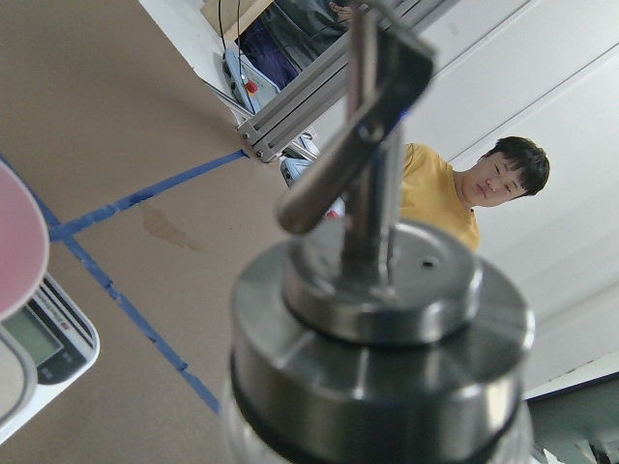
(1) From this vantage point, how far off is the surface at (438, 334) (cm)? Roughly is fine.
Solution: 11cm
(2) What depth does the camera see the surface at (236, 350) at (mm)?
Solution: 124mm
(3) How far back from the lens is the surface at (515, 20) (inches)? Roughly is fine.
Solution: 86in
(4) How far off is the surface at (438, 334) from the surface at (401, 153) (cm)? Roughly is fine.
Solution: 5cm
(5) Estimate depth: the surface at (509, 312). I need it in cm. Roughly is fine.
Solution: 12cm
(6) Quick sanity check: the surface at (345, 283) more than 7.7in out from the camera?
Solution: no
